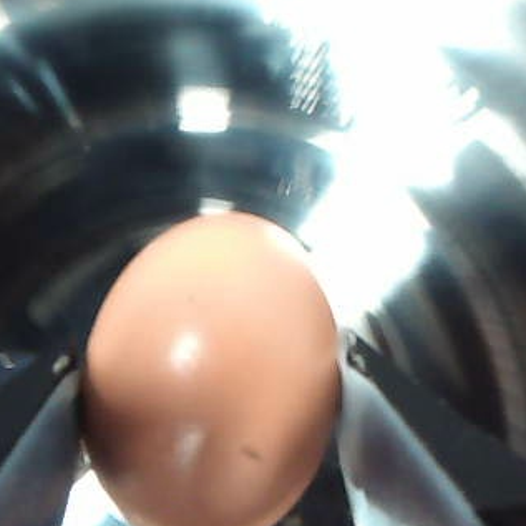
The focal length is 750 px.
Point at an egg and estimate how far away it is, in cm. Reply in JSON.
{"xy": [209, 370], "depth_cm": 10.3}
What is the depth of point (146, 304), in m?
0.112
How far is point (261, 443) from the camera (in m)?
0.103
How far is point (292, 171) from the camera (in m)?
0.235
